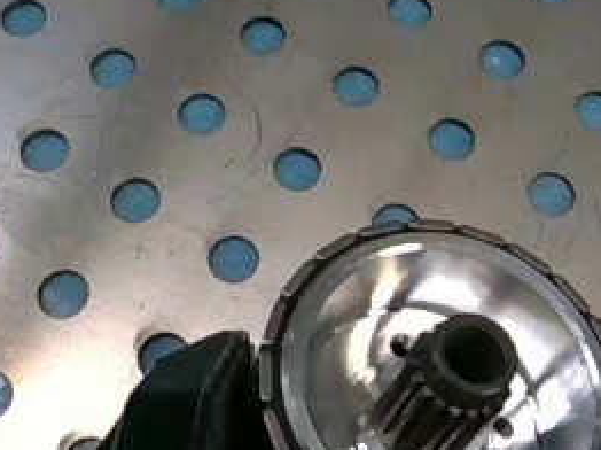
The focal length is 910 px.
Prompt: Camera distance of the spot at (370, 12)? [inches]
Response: 5.5 inches.

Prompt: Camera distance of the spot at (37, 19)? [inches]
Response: 5.4 inches.

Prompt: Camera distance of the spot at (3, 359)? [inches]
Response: 4.5 inches.

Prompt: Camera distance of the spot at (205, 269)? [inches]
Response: 4.8 inches.

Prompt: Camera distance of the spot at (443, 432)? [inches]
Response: 3.3 inches.

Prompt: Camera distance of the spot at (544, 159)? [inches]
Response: 5.2 inches.

